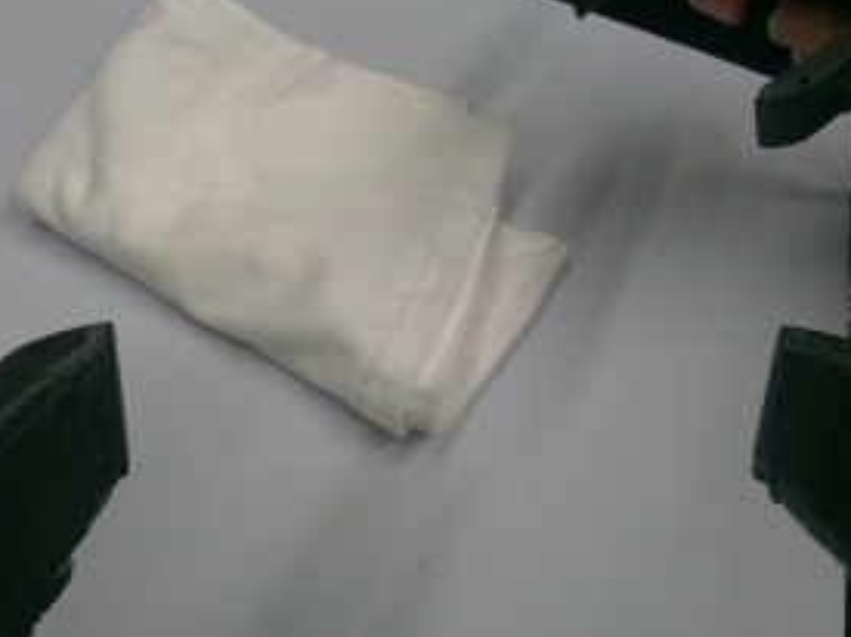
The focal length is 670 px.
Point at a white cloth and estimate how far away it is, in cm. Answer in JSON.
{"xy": [264, 174], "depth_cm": 26.9}
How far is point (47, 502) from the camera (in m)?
0.071
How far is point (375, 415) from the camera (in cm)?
22.2
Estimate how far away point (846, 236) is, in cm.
34.0
